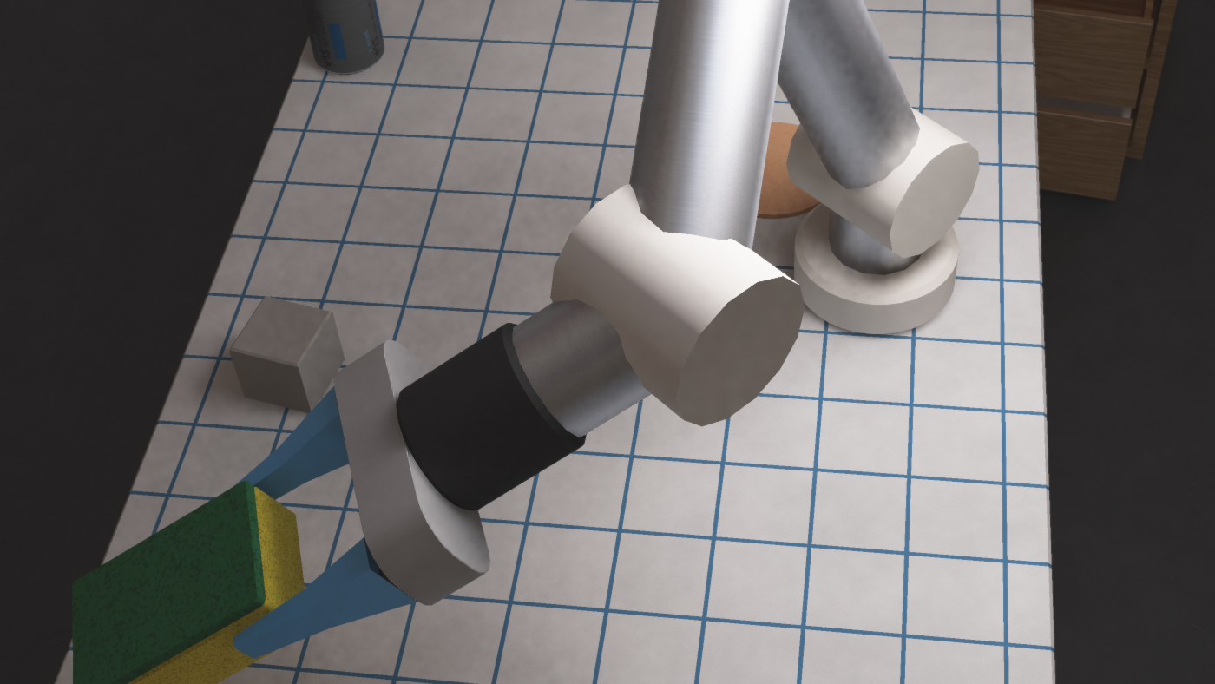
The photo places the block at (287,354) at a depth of 1061 millimetres.
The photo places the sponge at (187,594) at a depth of 837 millimetres.
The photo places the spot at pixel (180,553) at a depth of 855 millimetres.
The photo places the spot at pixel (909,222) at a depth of 1035 millimetres.
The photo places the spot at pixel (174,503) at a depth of 1050 millimetres.
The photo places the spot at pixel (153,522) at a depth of 1042 millimetres.
